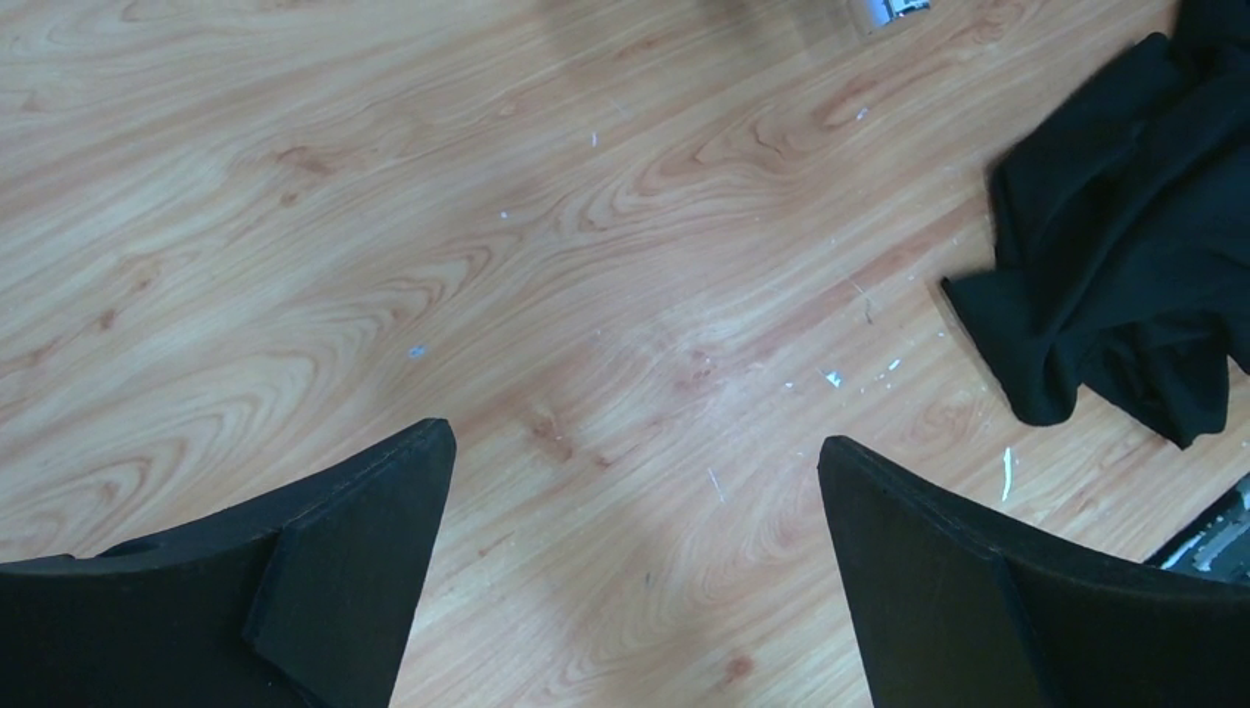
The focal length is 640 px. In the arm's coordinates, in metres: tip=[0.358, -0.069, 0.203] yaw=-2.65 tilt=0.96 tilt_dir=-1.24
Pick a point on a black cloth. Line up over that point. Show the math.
Black cloth: pixel (1109, 309)
Where the gripper would land: (559, 419)
Gap right in the picture ≈ 0.305 m
Gap up in the picture ≈ 0.067 m
Picture right, in the arm's axes = (cos(yaw), sin(yaw)) = (cos(-2.65), sin(-2.65)) = (-0.882, -0.472)
Picture up, in the arm's axes = (-sin(yaw), cos(yaw)) = (0.472, -0.882)
Move = gap right · picture right + gap up · picture up = 0.305 · (-0.882, -0.472) + 0.067 · (0.472, -0.882) = (-0.237, -0.203) m
Target = tip + move = (0.358, -0.069) + (-0.237, -0.203) = (0.121, -0.272) m
Distance to move = √((-0.237)² + (-0.203)²) = 0.312 m
Lined up already (within 0.02 m)? 0.312 ≥ 0.02, so no
